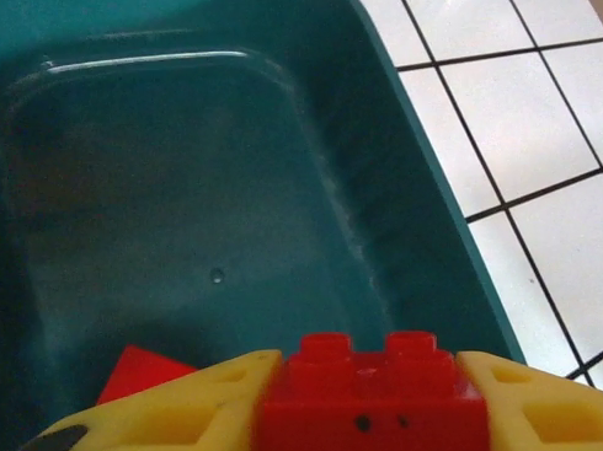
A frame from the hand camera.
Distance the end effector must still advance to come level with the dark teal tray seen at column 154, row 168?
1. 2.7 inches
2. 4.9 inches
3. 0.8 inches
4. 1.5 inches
2
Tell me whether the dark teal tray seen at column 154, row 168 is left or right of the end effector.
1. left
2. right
1
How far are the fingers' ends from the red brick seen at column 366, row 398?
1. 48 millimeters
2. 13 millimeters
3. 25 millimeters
3
